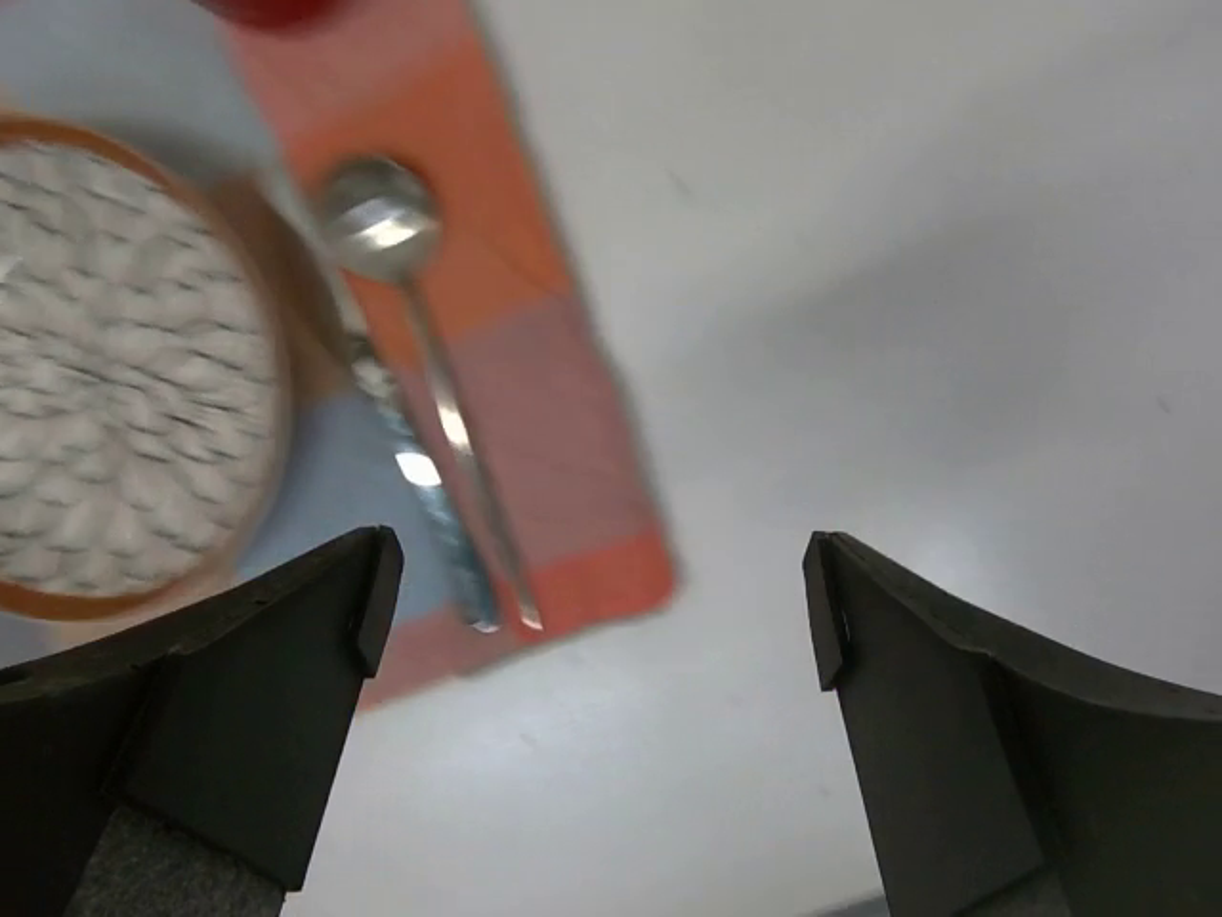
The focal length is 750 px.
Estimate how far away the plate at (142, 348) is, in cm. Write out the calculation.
Actual size ~ 18.5 cm
Edges: (144, 159), (144, 602)
Apparent size = 602 - 159 = 443 px
Distance = focal length * actual size / apparent size = 750 * 18.5 / 443 = 31.3 cm
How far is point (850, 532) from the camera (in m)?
0.328
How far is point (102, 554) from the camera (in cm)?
33.6
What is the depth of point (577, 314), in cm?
31.2
